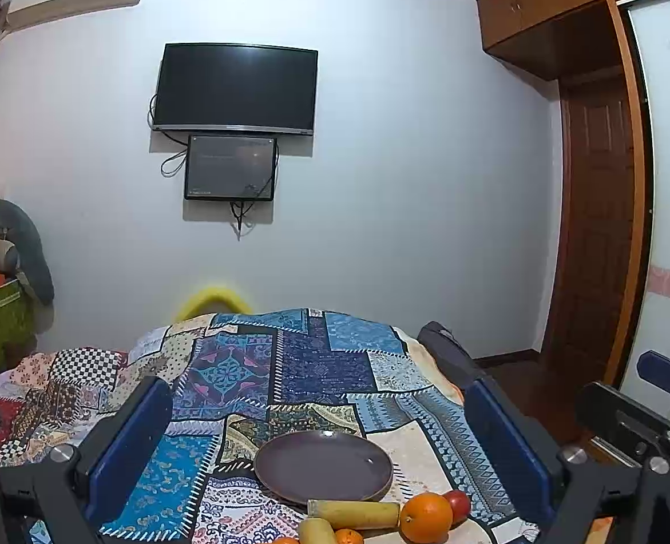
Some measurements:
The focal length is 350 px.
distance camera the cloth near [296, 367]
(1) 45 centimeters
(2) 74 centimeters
2

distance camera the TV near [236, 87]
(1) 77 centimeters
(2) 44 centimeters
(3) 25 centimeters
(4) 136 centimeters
4

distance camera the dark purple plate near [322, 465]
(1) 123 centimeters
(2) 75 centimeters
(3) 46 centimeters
3

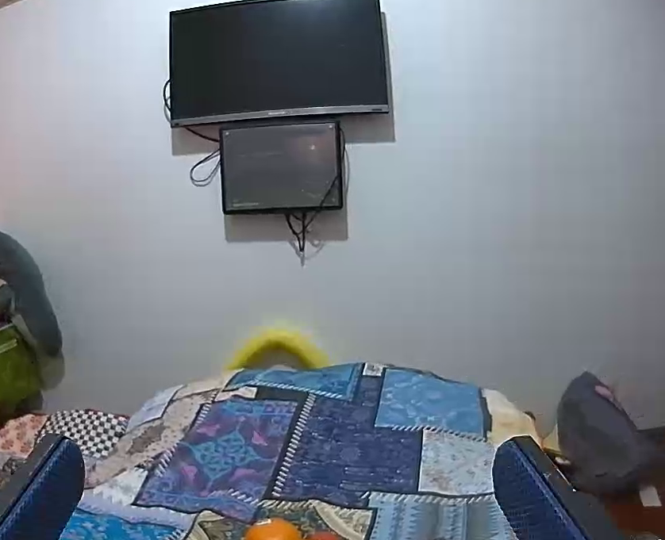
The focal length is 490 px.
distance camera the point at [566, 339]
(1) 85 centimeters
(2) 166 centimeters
2

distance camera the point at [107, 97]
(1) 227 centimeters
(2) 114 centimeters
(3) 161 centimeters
3

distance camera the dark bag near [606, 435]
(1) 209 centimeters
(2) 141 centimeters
2

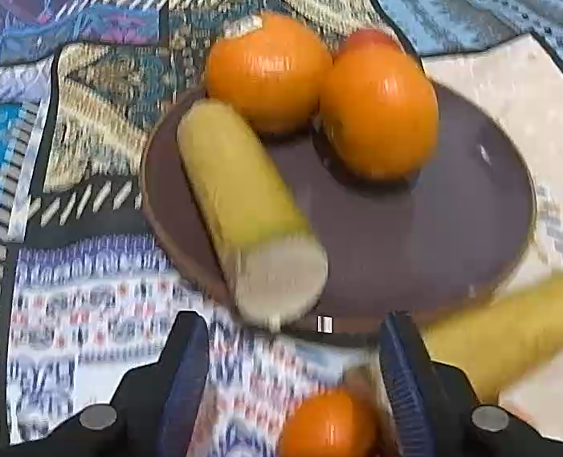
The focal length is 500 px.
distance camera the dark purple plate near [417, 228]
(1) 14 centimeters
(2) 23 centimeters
2

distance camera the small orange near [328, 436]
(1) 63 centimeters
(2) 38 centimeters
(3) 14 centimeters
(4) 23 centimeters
3

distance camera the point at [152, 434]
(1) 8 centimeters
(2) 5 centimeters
1

